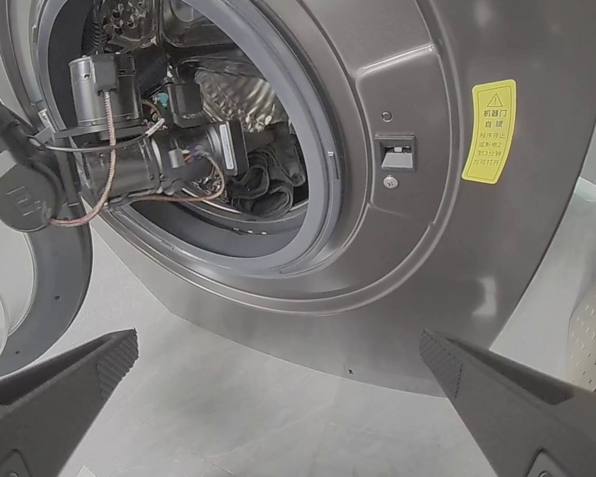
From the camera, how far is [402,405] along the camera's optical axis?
0.481m

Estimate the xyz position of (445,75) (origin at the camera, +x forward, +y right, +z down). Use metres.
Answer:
(0.113, 0.067, -0.069)

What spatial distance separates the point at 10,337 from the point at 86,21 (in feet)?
1.487

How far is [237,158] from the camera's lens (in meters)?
0.268

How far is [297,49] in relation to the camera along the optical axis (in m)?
0.132

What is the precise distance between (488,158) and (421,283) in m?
0.126

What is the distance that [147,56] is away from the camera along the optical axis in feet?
1.443

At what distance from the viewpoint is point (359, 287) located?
10.89 inches

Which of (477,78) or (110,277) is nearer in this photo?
(477,78)

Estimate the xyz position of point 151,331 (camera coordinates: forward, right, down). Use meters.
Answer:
(0.685, -0.350, 0.237)

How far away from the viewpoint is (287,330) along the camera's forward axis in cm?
42.6

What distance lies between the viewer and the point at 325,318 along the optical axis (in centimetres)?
34.9

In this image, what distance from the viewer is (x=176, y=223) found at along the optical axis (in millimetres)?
379

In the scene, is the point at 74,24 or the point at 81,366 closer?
the point at 81,366

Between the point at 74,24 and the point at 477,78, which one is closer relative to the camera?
the point at 477,78

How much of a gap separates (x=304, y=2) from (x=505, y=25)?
0.089 meters

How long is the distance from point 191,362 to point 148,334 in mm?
151

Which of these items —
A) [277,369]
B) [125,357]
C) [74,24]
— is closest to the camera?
[125,357]

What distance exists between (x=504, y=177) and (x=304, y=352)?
0.418 metres

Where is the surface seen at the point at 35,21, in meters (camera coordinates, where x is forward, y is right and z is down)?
(0.156, -0.227, -0.176)

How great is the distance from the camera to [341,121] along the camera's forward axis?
0.518 feet

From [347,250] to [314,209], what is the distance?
49 mm

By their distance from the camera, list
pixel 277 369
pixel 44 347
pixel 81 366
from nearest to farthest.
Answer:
pixel 81 366
pixel 44 347
pixel 277 369
